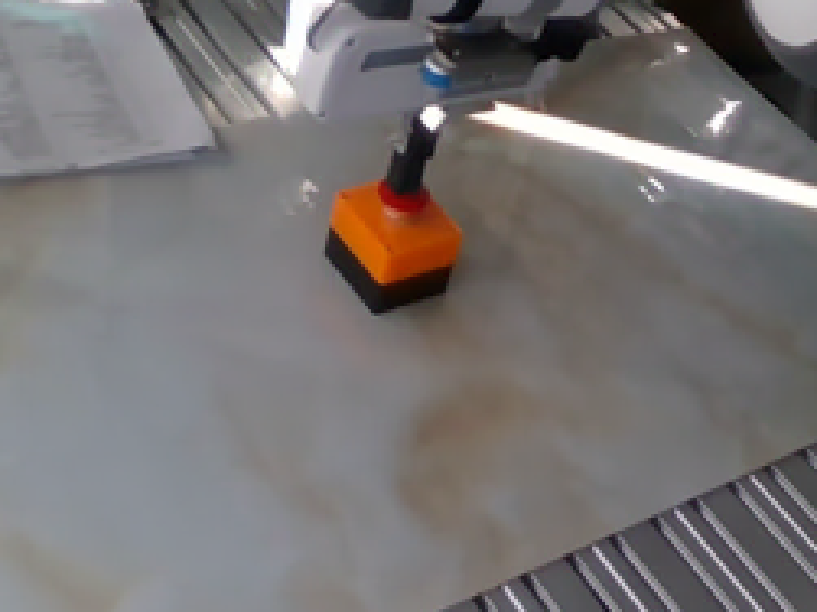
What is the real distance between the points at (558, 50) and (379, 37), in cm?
15.5
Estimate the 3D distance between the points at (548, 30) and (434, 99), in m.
0.095
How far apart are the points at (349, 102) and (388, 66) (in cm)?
3.6
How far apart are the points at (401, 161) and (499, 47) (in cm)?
11.3
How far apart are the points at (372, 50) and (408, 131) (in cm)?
9.8
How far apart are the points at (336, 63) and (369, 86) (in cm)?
3.7
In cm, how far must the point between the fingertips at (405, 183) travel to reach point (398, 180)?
1.6
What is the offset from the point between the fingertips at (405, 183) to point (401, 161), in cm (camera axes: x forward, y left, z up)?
-2.6, 0.1, 1.4
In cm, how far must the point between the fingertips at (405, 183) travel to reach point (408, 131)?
6.1
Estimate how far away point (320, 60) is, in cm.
96.6
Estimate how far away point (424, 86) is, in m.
1.020
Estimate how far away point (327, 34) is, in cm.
95.8
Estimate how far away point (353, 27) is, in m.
0.953
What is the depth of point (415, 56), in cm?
99.9
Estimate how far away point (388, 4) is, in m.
0.821
